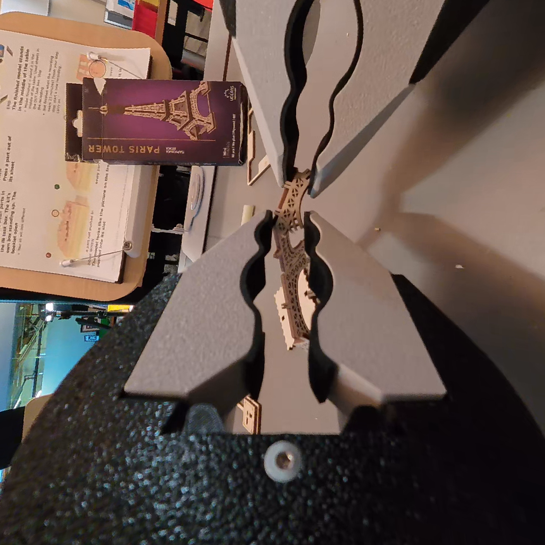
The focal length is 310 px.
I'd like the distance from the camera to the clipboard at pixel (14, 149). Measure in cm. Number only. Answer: 39.0
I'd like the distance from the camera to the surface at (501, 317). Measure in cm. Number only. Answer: 10.8
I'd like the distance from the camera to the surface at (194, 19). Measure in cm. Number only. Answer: 387.0
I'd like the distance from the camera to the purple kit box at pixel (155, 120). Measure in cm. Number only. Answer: 34.5
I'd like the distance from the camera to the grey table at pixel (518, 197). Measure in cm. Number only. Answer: 10.4
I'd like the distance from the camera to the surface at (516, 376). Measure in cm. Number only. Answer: 10.4
